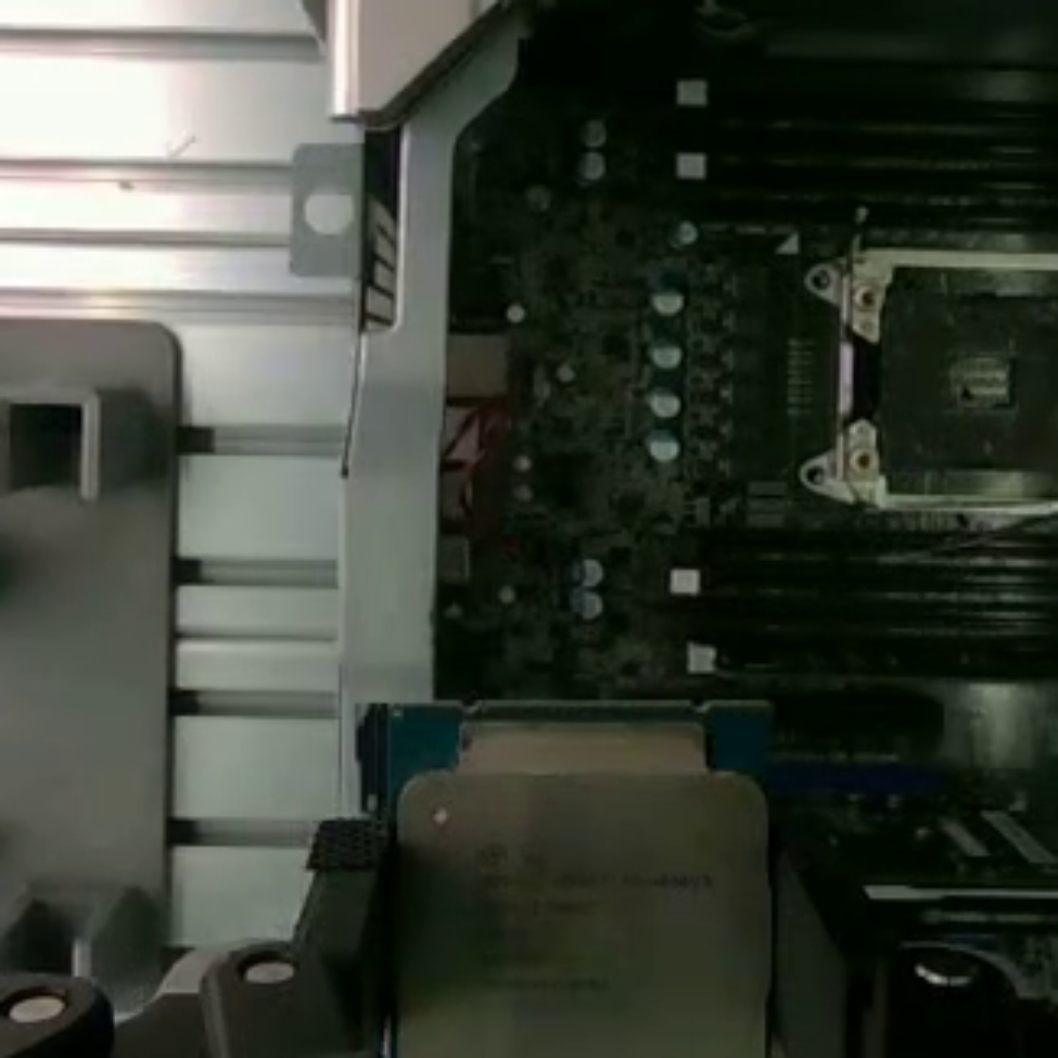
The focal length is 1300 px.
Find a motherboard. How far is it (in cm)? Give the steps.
Position in the image: (988, 418)
Opposite edges: (928, 854), (987, 68)
Span in pixels = √((987 − 928)² + (854 − 68)²) = 788 px
Real span ≈ 21.5 cm
Depth = focal length × real span / span in pixels = 1300 × 21.5 / 788 = 35.5 cm
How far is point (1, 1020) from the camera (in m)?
0.100
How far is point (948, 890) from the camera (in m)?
0.302
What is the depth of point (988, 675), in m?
0.371
